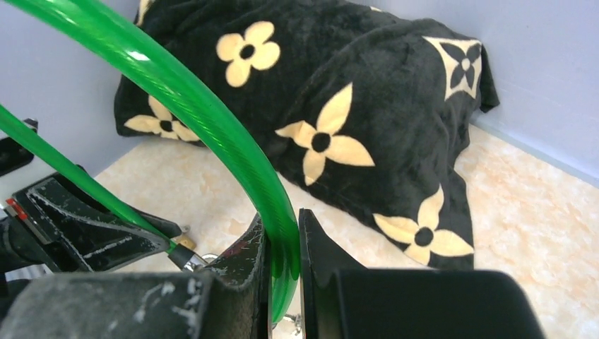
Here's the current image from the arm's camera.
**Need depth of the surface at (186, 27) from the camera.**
494 mm, roughly.

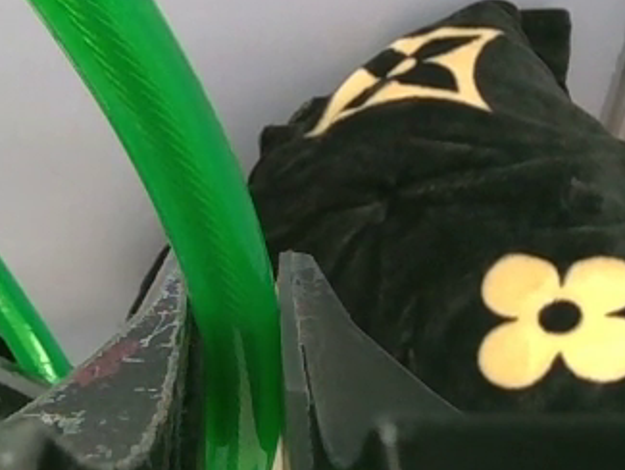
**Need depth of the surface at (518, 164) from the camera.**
565 mm, roughly.

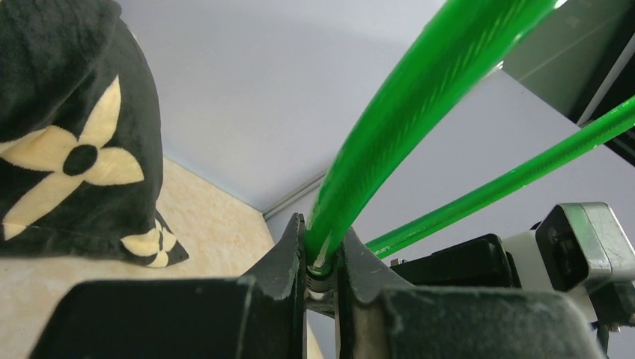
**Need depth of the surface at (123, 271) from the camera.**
439 mm, roughly.

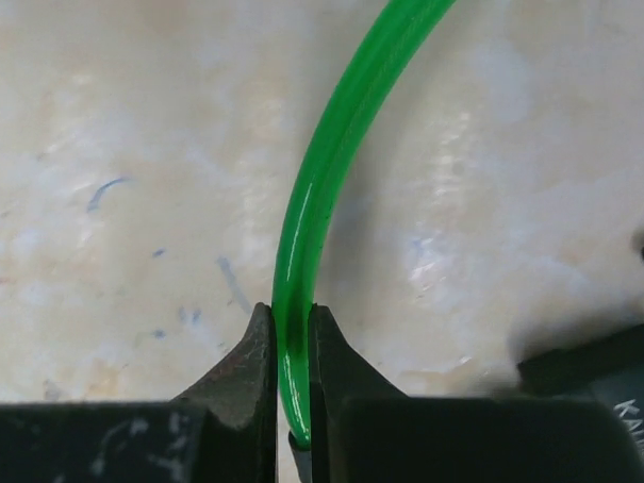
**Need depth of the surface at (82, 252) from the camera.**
167 mm, roughly.

